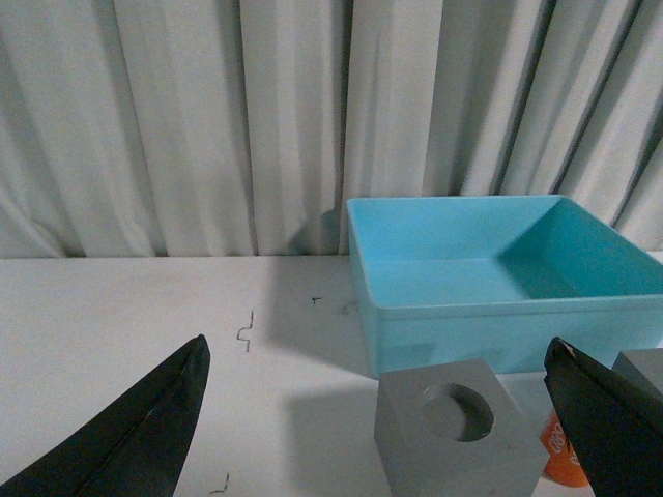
Which way is the round-recess cube at (456,429), left or right of the gripper jaws? Reply in plain English. Confirmed: right.
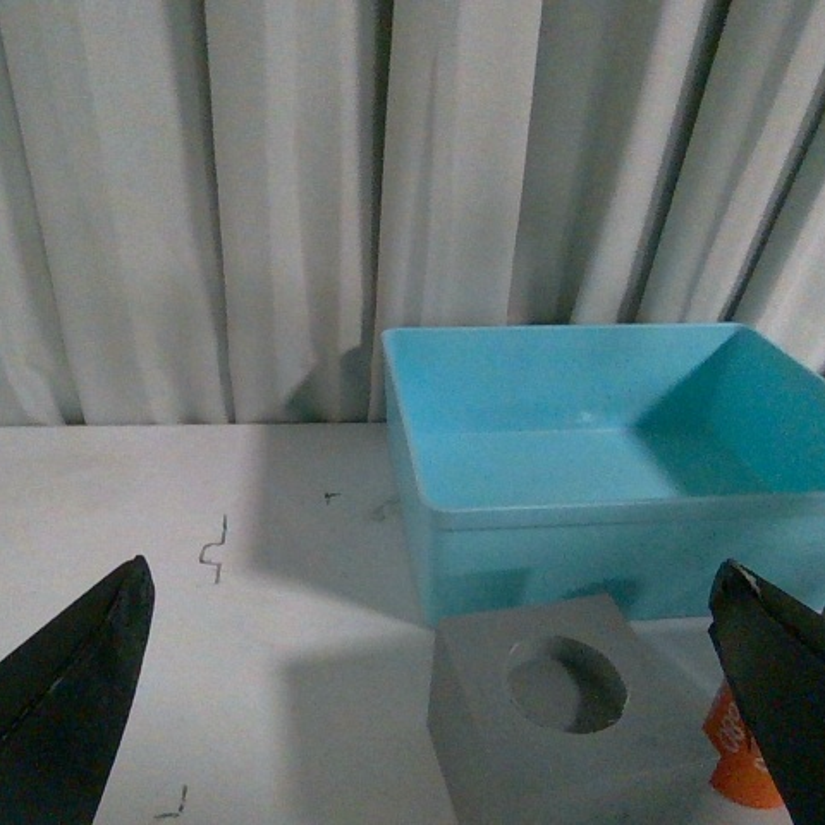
Which way is the round-recess cube at (561,722), left or right of the gripper jaws? Reply in plain English. Confirmed: right.
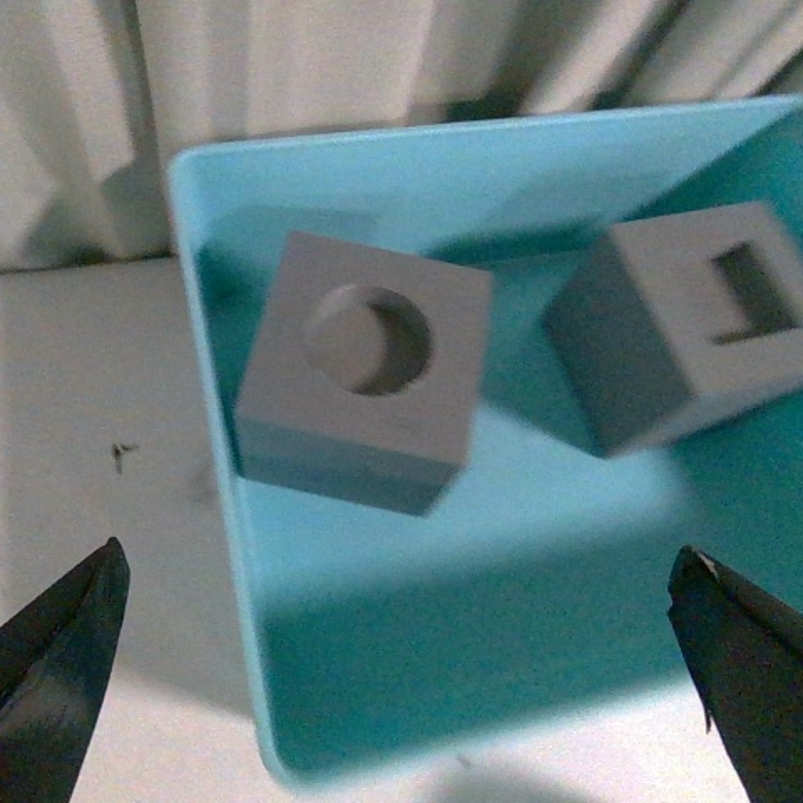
Which way is the square-recess cube at (703,327), left or right of the gripper jaws? Reply in plain English. Confirmed: right.
